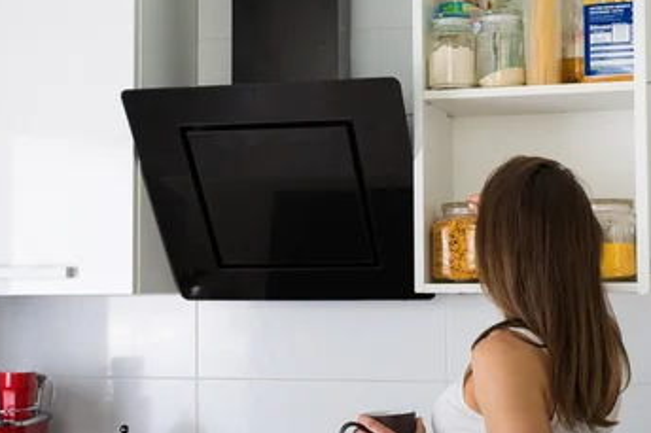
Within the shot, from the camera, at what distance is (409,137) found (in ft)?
7.96

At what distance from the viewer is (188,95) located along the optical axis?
2482 millimetres

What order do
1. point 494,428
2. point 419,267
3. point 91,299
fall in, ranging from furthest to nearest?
point 91,299, point 419,267, point 494,428

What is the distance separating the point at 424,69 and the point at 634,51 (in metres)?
0.39

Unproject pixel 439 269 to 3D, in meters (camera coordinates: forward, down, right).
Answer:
(2.41, 0.10, 0.21)

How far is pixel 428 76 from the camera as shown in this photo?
2422 mm

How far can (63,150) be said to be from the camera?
2591 millimetres

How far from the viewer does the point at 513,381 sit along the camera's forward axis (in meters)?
1.71

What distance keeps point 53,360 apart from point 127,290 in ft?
1.57

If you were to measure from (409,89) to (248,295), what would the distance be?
1.74 feet

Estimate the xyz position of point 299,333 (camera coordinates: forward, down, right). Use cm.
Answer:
(277, 25, -5)

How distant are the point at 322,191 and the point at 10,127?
0.64m

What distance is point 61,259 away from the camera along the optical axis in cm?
258

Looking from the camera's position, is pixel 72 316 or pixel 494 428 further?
pixel 72 316

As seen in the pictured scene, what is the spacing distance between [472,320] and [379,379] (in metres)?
0.23

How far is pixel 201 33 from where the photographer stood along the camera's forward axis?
2.86m

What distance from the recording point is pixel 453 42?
241cm

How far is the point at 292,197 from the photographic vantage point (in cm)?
254

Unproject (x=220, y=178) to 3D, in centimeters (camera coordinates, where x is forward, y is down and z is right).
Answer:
(256, -7, -20)

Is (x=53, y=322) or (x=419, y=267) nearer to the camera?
(x=419, y=267)

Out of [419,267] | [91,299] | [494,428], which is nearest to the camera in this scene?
[494,428]

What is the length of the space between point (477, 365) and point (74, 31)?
1.23 metres

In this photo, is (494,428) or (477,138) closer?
(494,428)
